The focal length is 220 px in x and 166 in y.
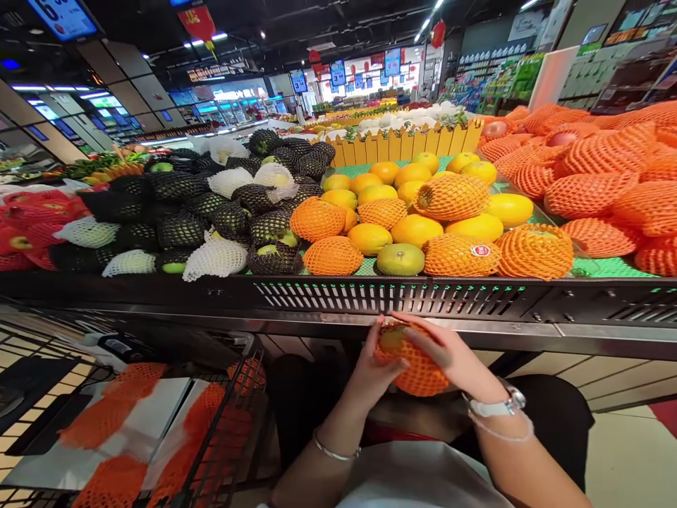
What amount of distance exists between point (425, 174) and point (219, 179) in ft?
1.561

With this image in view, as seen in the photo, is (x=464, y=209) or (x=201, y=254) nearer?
(x=464, y=209)

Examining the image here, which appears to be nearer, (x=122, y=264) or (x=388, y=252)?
(x=388, y=252)

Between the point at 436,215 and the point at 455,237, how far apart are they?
0.203 ft

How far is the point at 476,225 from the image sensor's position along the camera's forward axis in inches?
14.20

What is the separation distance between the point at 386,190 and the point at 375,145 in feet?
1.181

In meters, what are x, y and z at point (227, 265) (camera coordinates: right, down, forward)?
(-0.190, 0.027, 0.378)

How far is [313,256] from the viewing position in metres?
0.359

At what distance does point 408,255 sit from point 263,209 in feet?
1.055

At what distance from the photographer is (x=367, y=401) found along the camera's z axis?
254 millimetres

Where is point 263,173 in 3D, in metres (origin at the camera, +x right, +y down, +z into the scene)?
(-0.165, -0.235, 0.494)

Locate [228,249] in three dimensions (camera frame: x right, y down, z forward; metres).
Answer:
(-0.202, -0.010, 0.407)

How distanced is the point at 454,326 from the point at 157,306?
81.8 cm

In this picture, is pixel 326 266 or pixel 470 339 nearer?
pixel 326 266

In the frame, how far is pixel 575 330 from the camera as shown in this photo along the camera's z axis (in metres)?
0.375

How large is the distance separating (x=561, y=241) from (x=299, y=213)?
0.360 meters

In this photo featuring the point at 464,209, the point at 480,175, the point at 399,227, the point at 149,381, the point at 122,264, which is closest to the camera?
the point at 464,209

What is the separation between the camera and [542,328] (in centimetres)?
38.2

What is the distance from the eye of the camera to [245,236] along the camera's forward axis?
1.465 ft

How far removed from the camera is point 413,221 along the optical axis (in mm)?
377

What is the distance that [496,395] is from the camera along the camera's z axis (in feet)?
0.758

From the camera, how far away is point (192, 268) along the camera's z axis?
375 mm

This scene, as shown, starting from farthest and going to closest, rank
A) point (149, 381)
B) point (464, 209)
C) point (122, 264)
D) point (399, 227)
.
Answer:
1. point (149, 381)
2. point (122, 264)
3. point (399, 227)
4. point (464, 209)
